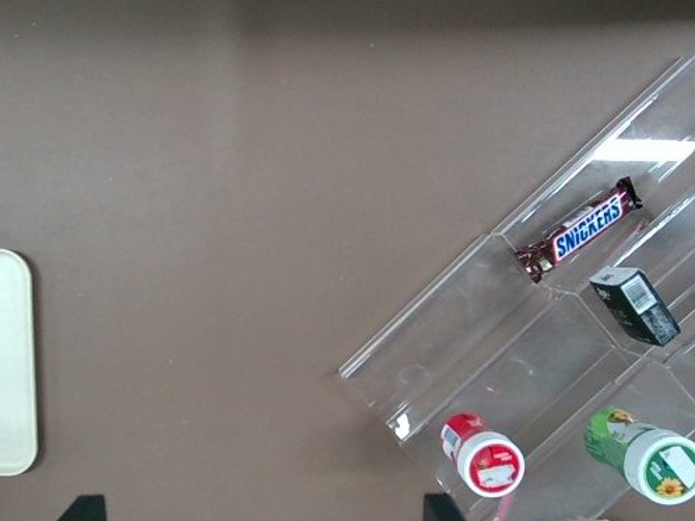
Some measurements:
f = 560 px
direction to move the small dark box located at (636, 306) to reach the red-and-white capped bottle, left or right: left
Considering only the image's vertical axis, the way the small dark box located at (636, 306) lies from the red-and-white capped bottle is up.
